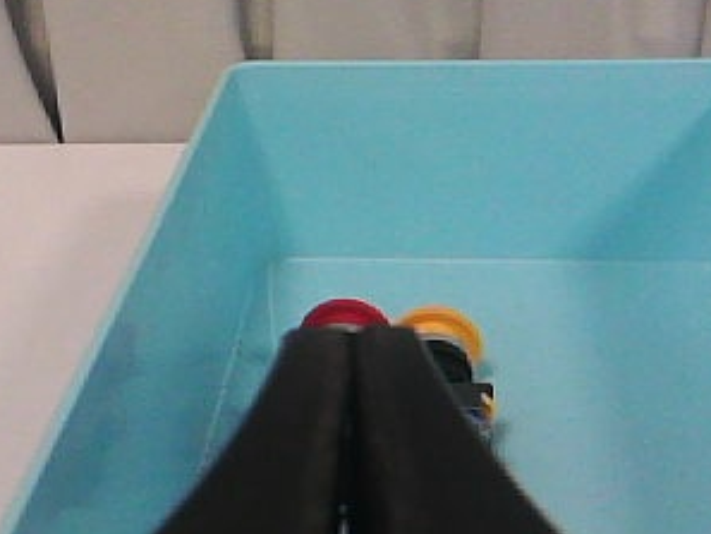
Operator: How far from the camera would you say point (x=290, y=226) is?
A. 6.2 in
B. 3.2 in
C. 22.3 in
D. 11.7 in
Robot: C
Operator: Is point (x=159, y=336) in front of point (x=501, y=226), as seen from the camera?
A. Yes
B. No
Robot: A
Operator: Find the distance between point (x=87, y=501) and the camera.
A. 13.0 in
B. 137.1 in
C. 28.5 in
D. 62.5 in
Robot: A
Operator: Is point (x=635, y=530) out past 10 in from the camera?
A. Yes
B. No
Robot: A
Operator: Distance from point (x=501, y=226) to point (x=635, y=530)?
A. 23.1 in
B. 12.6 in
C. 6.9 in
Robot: C
